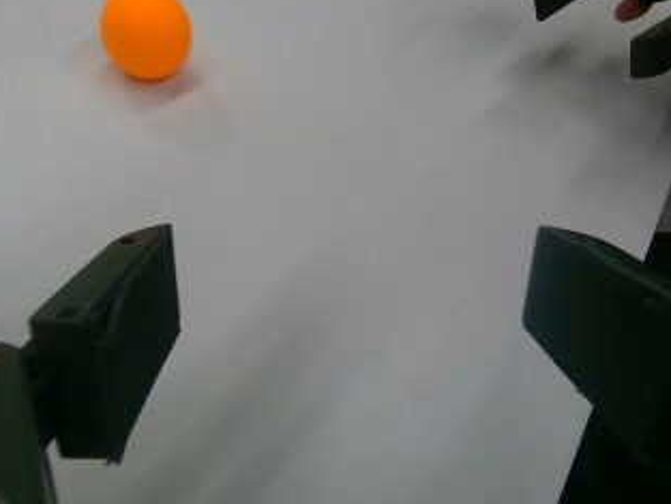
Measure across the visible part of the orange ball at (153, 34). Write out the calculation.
True span ≈ 3.9 cm
Opposite edges: (101, 34), (191, 34)
Span in pixels = 191 − 101 = 90 px
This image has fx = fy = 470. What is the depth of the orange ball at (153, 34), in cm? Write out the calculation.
Depth = focal length × true span / span in pixels = 470 × 3.9 / 90 = 20.4 cm
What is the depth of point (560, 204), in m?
0.23
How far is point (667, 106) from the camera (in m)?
0.31
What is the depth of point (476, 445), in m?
0.16
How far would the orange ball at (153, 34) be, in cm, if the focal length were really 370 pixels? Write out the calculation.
Depth = focal length × true span / span in pixels = 370 × 3.9 / 90 = 16.0 cm
